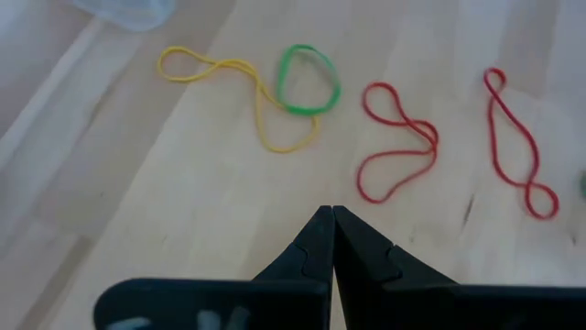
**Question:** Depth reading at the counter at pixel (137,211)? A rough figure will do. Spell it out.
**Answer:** eight inches

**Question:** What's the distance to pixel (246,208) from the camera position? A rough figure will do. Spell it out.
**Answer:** eight inches

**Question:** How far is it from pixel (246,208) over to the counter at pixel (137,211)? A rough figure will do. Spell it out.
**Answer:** three inches

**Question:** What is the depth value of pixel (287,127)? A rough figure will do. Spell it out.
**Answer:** nine inches

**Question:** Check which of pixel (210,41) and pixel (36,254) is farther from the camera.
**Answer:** pixel (210,41)

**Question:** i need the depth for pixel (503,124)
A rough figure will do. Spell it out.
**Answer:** ten inches

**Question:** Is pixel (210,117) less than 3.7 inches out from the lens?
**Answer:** no

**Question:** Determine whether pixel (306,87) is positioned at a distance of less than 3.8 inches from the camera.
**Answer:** no

